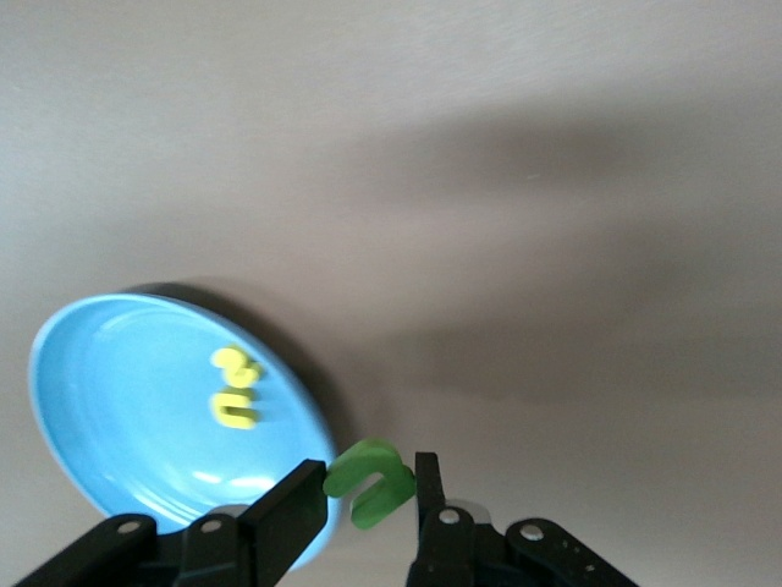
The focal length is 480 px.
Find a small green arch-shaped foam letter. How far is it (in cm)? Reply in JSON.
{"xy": [373, 455], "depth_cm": 14.9}
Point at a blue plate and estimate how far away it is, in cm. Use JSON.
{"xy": [137, 422], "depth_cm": 29.3}
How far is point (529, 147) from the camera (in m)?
0.18
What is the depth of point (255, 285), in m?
0.24
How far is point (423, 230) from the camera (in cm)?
20.4
